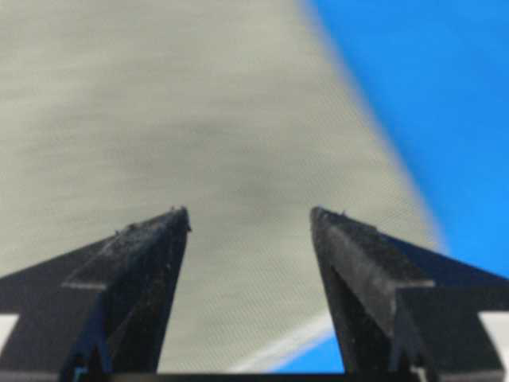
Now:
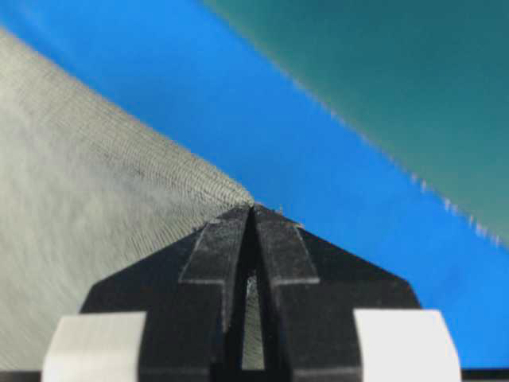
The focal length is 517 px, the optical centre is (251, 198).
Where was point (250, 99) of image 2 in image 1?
out of view
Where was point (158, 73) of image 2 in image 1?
out of view
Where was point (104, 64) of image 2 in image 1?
out of view
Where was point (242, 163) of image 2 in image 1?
out of view
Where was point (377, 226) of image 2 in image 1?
out of view
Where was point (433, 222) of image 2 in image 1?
out of view
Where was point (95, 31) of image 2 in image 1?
out of view
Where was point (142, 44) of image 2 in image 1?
out of view
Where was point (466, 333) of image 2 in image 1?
out of view
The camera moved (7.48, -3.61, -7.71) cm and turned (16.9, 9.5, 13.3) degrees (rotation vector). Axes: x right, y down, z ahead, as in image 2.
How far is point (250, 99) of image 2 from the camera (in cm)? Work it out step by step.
Match in image 1: out of view, so can't triangulate
Depth ~ 43.9 cm
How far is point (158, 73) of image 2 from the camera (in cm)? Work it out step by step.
Match in image 1: out of view, so can't triangulate
Depth ~ 44.7 cm
